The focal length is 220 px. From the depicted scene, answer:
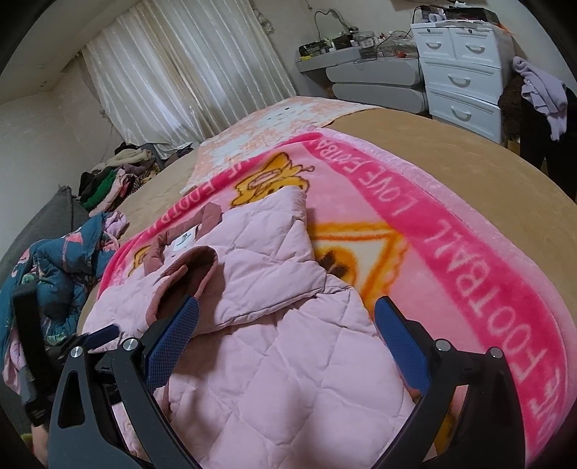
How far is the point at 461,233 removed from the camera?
220 mm

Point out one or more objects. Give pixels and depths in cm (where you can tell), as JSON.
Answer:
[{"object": "blue patterned garment", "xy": [64, 260]}, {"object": "tan bed", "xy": [469, 151]}, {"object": "jacket", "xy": [284, 360], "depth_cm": 19.1}, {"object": "blanket", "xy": [450, 260], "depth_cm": 20.8}]

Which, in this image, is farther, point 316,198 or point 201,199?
point 201,199

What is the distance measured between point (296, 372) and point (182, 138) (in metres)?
2.797

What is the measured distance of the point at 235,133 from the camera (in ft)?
3.929

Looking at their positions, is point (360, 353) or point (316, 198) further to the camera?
point (316, 198)

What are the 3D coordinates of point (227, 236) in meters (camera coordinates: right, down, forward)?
(-0.088, -0.001, 0.323)

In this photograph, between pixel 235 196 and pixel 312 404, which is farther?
pixel 235 196

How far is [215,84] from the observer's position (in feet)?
6.596

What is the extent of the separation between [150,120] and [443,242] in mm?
2901

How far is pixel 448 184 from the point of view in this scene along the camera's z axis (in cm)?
28.3

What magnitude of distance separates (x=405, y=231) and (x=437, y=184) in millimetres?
116

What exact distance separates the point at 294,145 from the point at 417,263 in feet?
1.462

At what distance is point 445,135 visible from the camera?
37.7 cm

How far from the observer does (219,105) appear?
2.174 meters

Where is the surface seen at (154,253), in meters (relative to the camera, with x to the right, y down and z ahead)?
(-0.301, 0.038, 0.441)

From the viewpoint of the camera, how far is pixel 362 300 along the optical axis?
0.230m

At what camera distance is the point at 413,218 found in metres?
0.271
